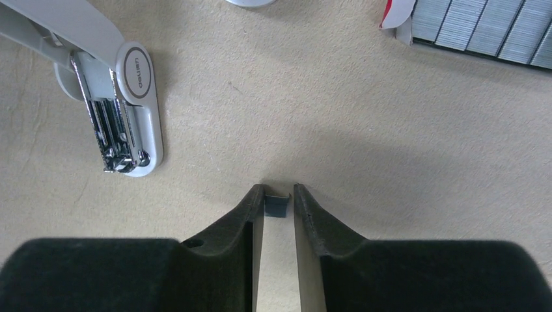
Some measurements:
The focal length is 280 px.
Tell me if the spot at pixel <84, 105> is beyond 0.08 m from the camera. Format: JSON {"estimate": true}
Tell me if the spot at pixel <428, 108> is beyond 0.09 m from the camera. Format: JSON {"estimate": true}
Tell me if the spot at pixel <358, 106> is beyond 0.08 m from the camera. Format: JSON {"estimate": true}
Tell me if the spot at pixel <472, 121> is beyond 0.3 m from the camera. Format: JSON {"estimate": false}
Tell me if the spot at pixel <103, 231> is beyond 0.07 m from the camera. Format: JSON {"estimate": true}
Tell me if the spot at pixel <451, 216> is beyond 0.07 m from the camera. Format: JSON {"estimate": true}
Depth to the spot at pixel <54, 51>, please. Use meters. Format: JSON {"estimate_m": 0.104}
